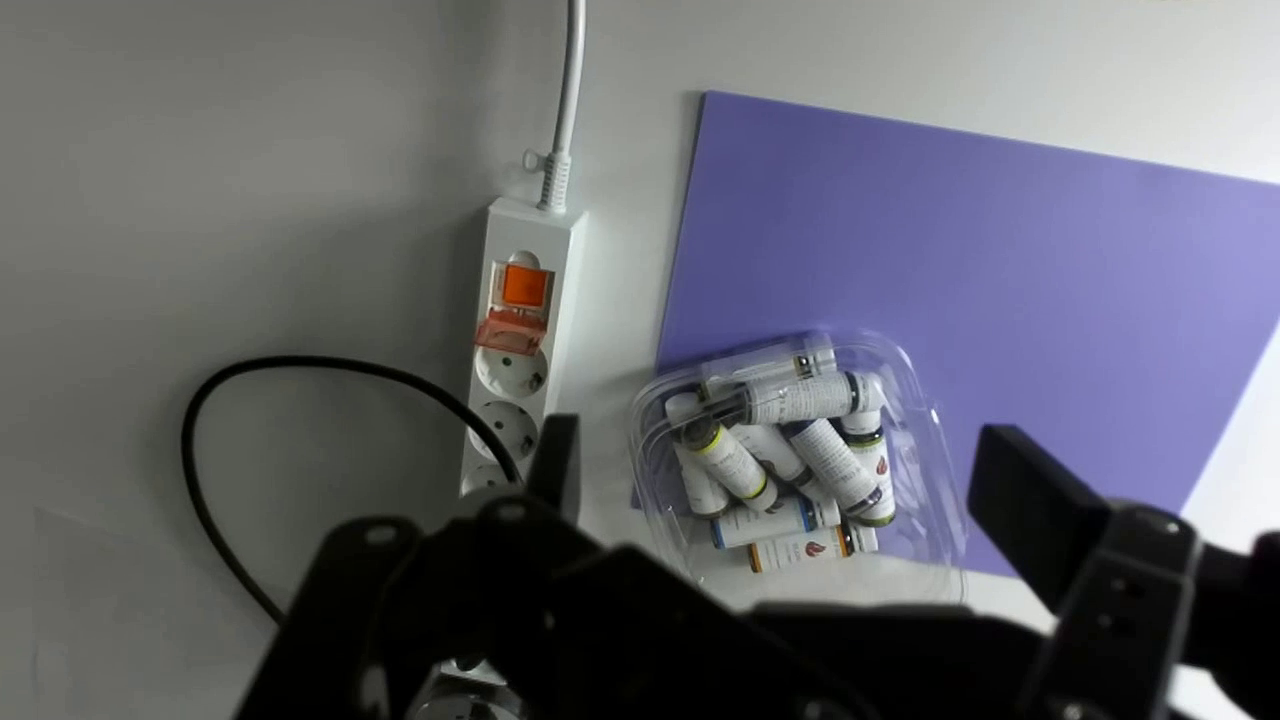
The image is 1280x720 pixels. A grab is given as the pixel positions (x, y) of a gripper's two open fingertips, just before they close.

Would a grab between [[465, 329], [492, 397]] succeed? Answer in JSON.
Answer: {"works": false, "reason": "finger_hits_object"}

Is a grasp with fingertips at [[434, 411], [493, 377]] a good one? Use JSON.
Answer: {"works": true}

